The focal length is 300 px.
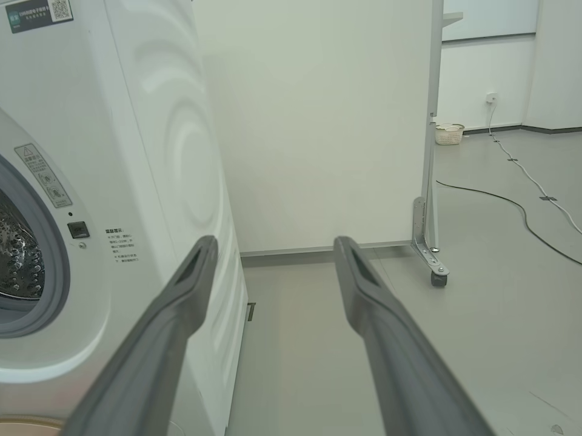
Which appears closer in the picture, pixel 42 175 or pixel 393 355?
pixel 393 355

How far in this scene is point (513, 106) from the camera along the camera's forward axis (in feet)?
10.753

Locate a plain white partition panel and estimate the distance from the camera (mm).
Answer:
(313, 121), 928 mm

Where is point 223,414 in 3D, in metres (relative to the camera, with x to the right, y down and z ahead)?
(-0.125, 0.369, 0.519)

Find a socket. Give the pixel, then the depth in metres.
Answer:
(491, 96), 3.242 metres

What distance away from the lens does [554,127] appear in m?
3.007

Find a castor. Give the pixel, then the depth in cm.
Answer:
(439, 279), 92.0 cm

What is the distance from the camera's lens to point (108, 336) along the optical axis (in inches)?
15.24

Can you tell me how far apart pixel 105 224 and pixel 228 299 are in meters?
0.404

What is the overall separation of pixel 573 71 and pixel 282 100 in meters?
3.195

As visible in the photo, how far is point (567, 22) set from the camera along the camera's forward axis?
2.671 m

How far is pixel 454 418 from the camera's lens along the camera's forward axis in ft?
0.165

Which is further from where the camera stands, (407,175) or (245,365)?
(407,175)

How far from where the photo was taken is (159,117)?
40.8 cm

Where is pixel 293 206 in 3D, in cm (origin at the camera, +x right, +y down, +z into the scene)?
(1.0, -3.7, 102.3)

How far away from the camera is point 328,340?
770 mm

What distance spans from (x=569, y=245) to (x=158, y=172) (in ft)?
4.487

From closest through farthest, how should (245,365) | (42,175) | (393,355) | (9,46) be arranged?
(393,355), (9,46), (42,175), (245,365)

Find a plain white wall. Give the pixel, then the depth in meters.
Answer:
(573, 60), 2.698 meters

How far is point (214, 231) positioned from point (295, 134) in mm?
460

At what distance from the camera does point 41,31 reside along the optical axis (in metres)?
0.265
